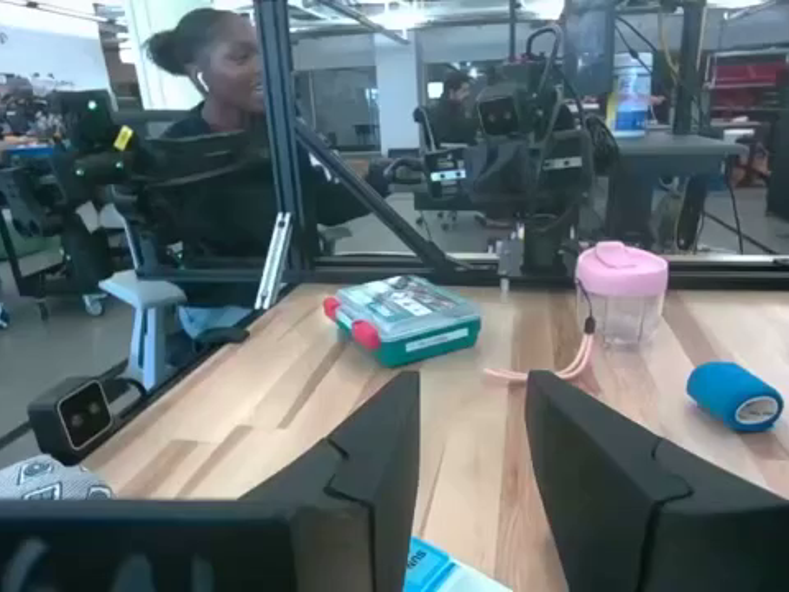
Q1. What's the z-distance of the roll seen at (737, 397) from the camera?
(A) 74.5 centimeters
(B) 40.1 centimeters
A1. B

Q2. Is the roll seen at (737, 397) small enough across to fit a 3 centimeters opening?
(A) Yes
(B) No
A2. B

